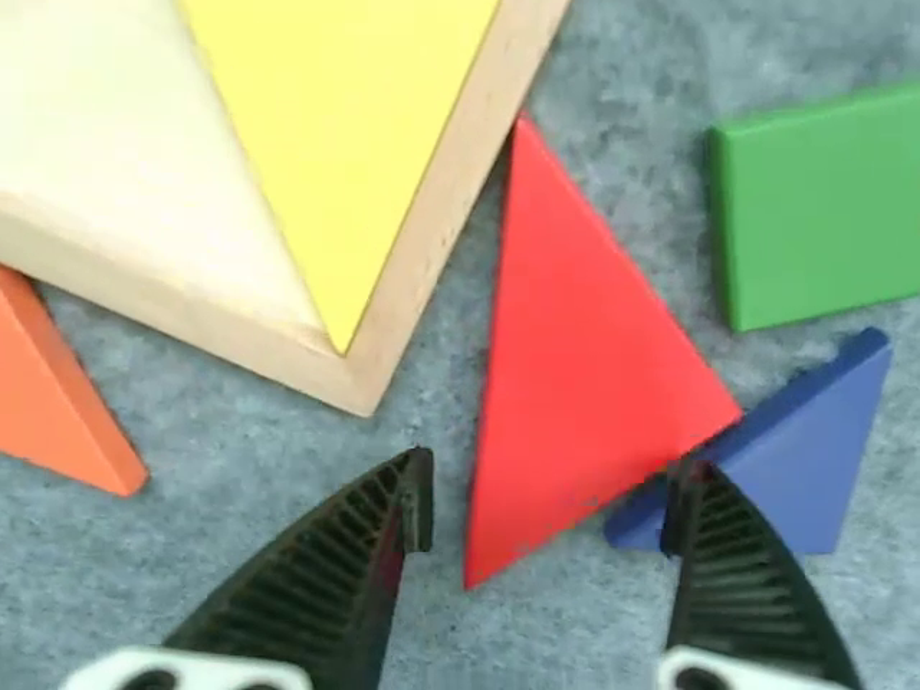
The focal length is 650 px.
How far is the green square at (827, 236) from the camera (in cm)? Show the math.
True size ~ 3.5 cm
Endpoints: (801, 106), (842, 309)
Size in pixels = sqrt((842 - 801)**2 + (309 - 106)**2) = 207 px
Depth = focal length * true size / size in pixels = 650 * 3.5 / 207 = 11.0 cm
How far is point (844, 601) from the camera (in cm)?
14.8
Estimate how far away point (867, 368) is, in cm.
11.6
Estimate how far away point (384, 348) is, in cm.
11.8
